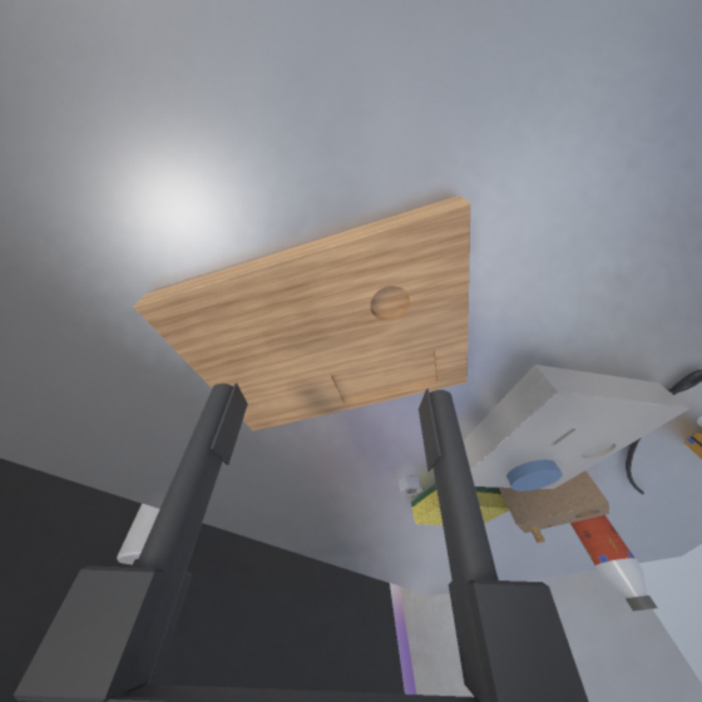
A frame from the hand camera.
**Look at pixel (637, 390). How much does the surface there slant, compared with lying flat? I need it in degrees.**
90°.

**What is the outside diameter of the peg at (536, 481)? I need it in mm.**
49 millimetres.

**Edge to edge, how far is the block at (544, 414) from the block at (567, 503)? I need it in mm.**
26 millimetres.

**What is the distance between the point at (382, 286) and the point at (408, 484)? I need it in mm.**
276 millimetres.

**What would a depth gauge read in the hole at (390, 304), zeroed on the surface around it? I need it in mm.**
6 millimetres.

